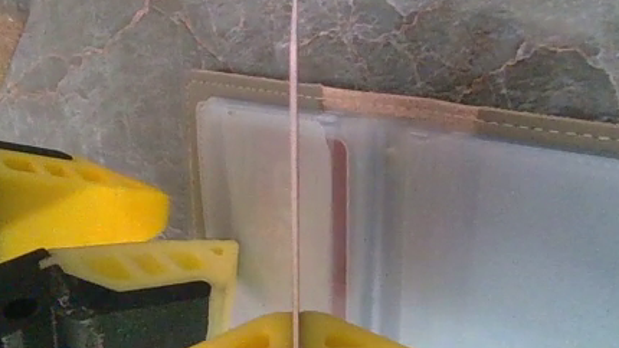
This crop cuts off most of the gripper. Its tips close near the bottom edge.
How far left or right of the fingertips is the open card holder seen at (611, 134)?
Should be 6 centimeters to the right.
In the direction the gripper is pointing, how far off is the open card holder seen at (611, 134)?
Around 3 centimeters to go.
